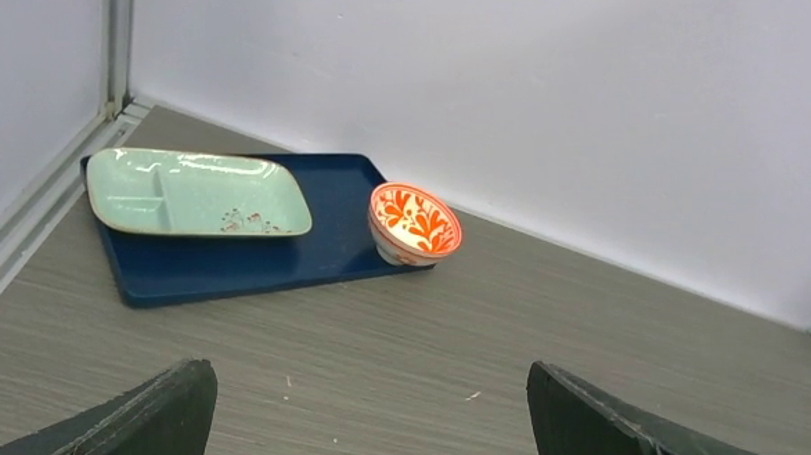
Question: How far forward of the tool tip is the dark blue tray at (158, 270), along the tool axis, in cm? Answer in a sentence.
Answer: In the gripper's forward direction, the gap from the tips to the dark blue tray at (158, 270) measures 26.4 centimetres.

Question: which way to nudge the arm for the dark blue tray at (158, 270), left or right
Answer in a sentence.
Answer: The dark blue tray at (158, 270) lies to the gripper's left.

